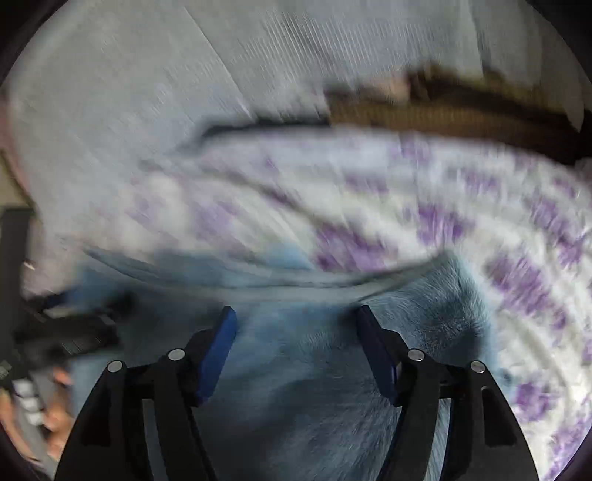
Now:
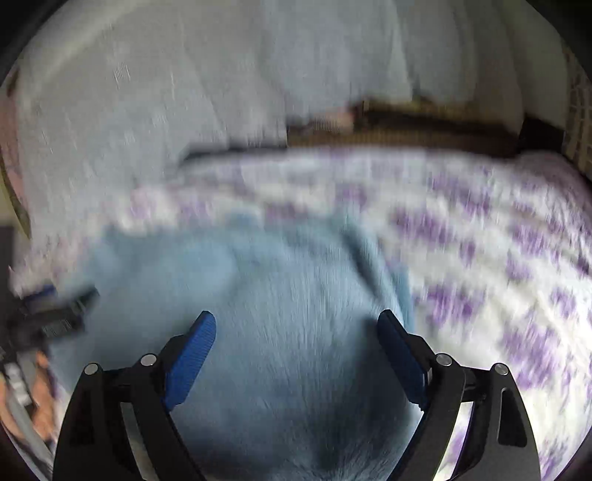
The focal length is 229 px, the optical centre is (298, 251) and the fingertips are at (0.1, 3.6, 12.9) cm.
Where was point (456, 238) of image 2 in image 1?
[552, 304]
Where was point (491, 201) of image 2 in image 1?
[580, 242]
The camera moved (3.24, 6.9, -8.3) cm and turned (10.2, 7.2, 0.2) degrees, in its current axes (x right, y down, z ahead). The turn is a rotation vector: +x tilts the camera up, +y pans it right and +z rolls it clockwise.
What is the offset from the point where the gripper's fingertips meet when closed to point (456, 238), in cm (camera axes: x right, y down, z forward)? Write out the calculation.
In image 1: (552, 304)
Lens distortion: too large to triangulate
Depth by eye ≈ 18.5 cm
Right of the camera ≈ 15.6 cm
Down from the camera ≈ -1.3 cm
From the fingertips = (right, down, depth) - fingertips = (15.6, -1.3, 18.5) - (0.1, 3.6, 12.9) = (15.5, -4.9, 5.6) cm
Would closing now pinch that exact spot? no
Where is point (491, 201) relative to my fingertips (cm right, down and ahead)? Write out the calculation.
In image 1: (580, 242)
Lens distortion: too large to triangulate
Depth by eye ≈ 19.6 cm
Right of the camera ≈ 23.2 cm
Down from the camera ≈ -6.1 cm
From the fingertips = (right, down, depth) - fingertips = (23.2, -6.1, 19.6) - (0.1, 3.6, 12.9) = (23.1, -9.7, 6.7) cm
Would closing now pinch that exact spot? no
